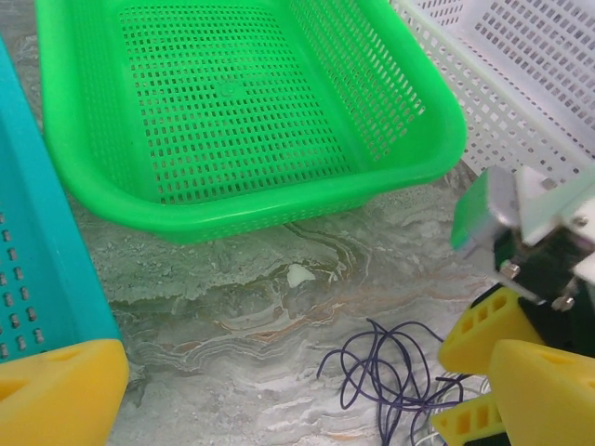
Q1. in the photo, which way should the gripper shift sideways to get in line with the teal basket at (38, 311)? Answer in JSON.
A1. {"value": "left"}

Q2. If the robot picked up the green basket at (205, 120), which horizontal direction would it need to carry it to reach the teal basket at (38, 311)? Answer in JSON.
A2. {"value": "left"}

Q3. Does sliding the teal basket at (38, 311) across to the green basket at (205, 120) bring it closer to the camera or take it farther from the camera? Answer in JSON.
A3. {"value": "farther"}

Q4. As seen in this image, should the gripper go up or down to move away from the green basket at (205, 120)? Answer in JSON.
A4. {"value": "down"}

